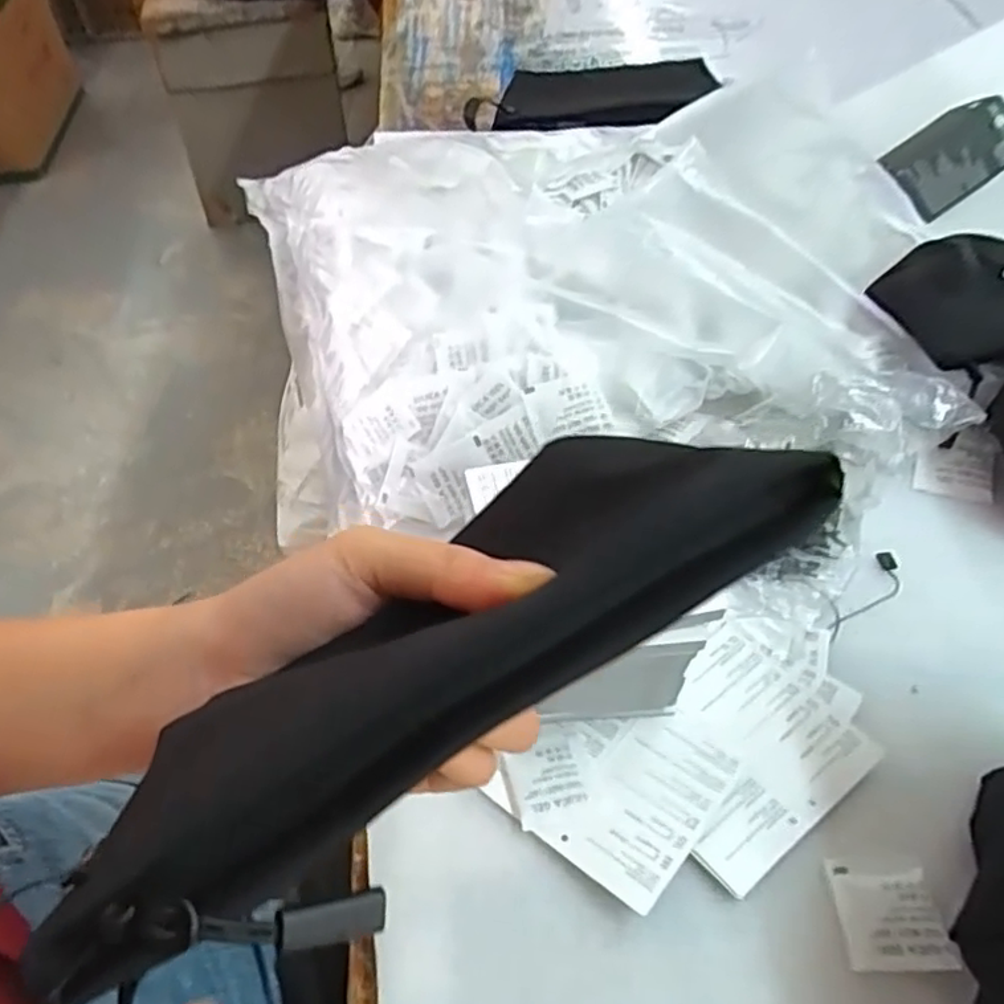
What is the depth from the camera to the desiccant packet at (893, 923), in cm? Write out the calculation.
Edges: (825, 863), (961, 970)
True size across the line of sight ≈ 7.1 cm
Size in the image = √((961 − 825)² + (970 − 863)²) = 173 px
Focal length ≈ 760 px
Distance = focal length × true size ÷ size in the image = 760 × 7.1 ÷ 173 = 31.2 cm
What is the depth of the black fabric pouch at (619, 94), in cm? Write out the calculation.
Edges: (497, 103), (718, 88)
True size across the line of sight ≈ 18.5 cm
Size in the image = √((718 − 497)² + (103 − 88)²) = 222 px
Distance = focal length × true size ÷ size in the image = 760 × 18.5 ÷ 222 = 63.3 cm
